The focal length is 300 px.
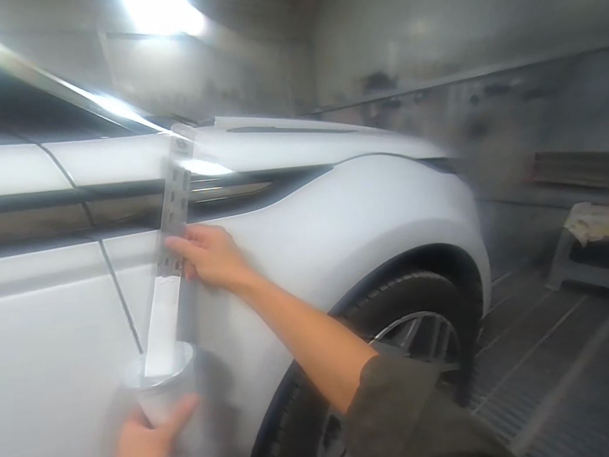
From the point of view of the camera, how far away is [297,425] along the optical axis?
0.61 metres

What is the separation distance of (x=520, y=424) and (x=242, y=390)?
1084 mm

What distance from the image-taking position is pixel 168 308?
41.7cm

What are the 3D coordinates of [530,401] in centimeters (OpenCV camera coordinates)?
(85.4, 65.4, 114.2)

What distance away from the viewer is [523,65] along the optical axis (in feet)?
5.71

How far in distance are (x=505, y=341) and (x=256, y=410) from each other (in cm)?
135.9

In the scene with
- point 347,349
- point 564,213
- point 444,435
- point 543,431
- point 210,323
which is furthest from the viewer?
point 564,213

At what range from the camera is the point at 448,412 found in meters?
0.27

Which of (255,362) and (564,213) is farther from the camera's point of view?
(564,213)

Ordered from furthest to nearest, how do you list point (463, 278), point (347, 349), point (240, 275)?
point (463, 278)
point (240, 275)
point (347, 349)

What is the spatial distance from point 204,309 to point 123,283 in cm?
11.8

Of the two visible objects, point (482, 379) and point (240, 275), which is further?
point (482, 379)

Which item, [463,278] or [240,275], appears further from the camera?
[463,278]

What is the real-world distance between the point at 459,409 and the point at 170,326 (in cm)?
35.6

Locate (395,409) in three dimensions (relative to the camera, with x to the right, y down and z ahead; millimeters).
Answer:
(82, 164, 274)

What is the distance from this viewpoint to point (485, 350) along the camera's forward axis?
138.9 centimetres

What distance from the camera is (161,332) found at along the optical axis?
0.41 m

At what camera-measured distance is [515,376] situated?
1.25 metres

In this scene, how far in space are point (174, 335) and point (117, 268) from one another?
119mm

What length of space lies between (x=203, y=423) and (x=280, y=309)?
26.7 cm

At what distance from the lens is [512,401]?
117.6cm

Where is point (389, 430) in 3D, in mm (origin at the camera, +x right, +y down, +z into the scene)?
(74, 174, 261)

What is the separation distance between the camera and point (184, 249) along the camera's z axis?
0.42 m
